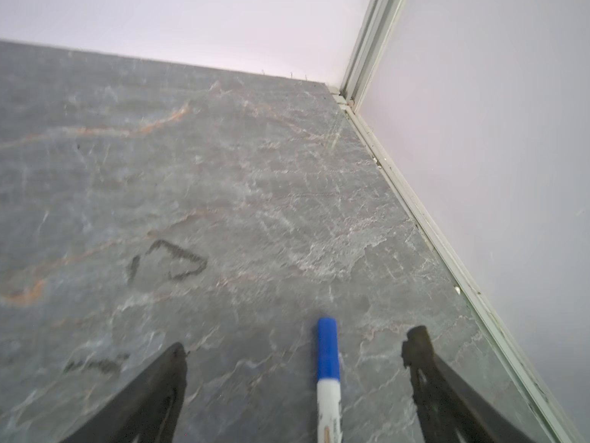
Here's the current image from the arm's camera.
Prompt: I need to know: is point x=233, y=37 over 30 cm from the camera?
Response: Yes.

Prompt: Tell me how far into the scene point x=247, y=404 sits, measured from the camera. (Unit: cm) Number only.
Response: 14.6

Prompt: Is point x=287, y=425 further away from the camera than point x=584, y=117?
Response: No.

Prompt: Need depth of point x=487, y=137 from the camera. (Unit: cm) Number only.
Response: 26.0

